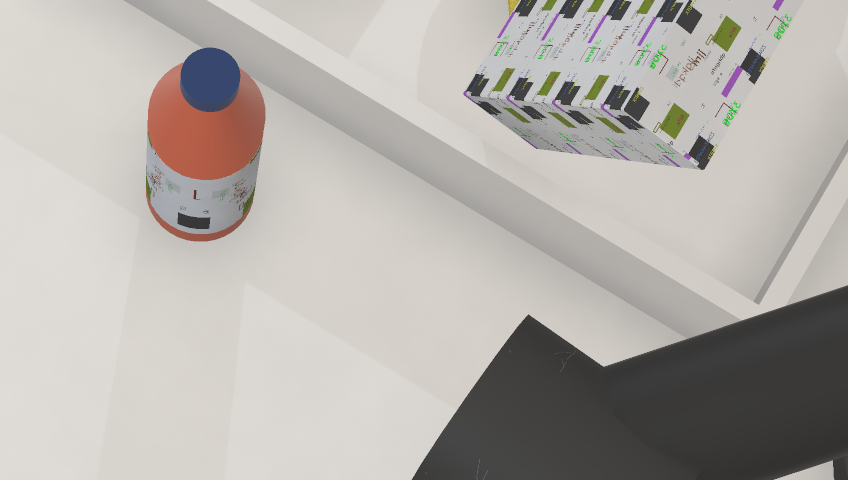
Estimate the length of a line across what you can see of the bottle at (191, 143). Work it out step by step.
Physical size ≈ 6.0 cm
Opposite edges: (147, 141), (260, 147)
Size in the image = sqrt((260 - 147)^2 + (147 - 141)^2) = 113 px
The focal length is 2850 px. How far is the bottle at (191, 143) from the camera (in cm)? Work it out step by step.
Distance from the camera = focal length * physical size / size in the image = 2850 * 6.0 / 113 = 151.3 cm
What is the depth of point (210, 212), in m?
1.551
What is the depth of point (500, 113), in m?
1.566
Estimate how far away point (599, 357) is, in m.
1.608
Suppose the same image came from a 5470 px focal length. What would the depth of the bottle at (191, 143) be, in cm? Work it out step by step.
Distance from the camera = focal length * physical size / size in the image = 5470 * 6.0 / 113 = 290.4 cm
